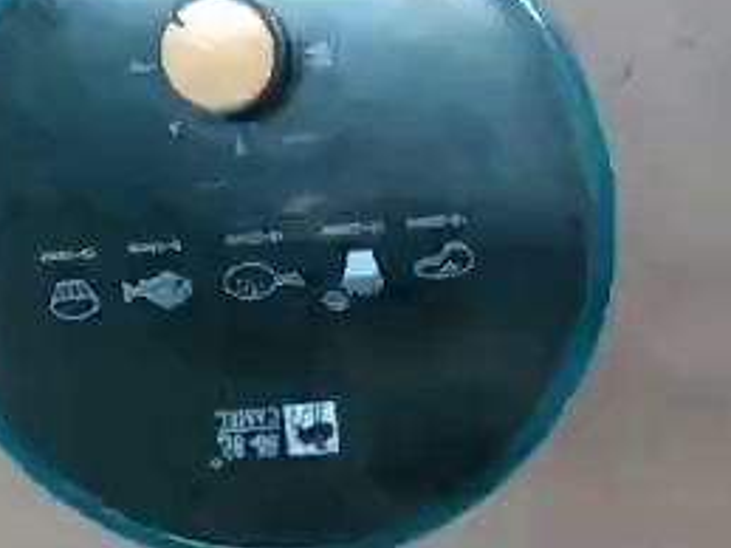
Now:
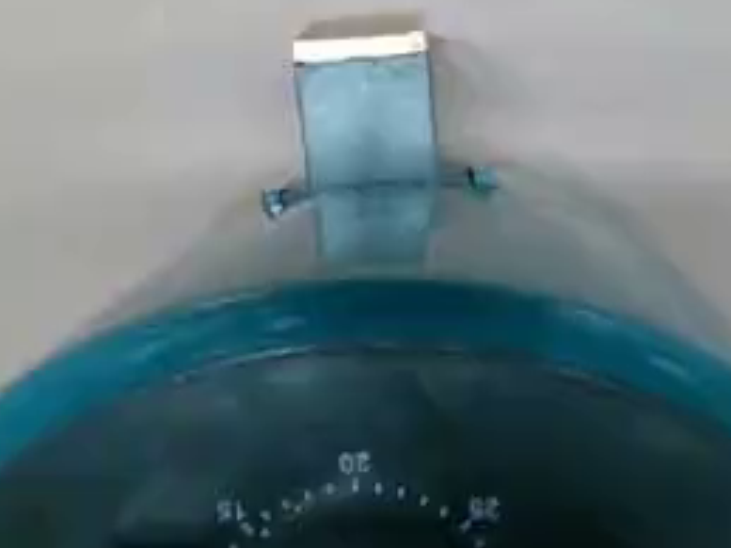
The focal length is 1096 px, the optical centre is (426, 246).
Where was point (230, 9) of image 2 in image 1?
out of view
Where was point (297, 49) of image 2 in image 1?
out of view
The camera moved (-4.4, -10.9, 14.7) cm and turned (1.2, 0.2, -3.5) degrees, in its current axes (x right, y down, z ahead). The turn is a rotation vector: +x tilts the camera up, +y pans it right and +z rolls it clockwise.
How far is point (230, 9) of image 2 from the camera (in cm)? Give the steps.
Same point in image 1: out of view, so can't triangulate
Depth ≈ 41.3 cm
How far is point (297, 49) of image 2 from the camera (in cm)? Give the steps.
Same point in image 1: out of view, so can't triangulate
Depth ≈ 28.3 cm
